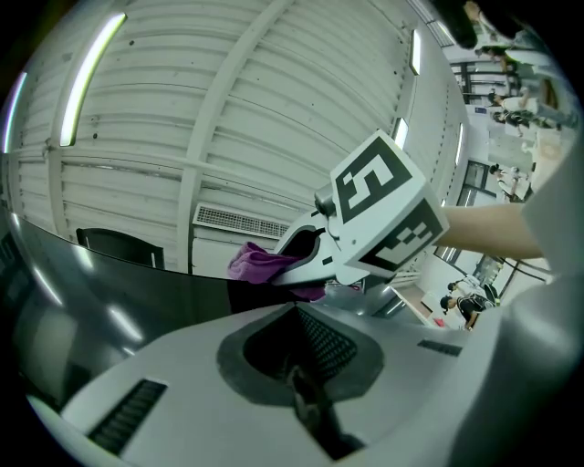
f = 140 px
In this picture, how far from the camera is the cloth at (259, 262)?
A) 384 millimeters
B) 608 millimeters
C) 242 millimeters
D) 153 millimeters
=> D) 153 millimeters
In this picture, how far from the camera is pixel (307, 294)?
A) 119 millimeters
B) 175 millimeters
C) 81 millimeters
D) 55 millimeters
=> B) 175 millimeters
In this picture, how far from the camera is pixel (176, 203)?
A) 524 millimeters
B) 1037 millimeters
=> B) 1037 millimeters
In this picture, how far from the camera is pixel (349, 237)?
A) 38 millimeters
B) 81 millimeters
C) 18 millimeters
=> B) 81 millimeters
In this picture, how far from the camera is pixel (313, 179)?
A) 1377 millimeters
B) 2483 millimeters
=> A) 1377 millimeters
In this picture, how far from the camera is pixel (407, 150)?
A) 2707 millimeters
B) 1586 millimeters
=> B) 1586 millimeters
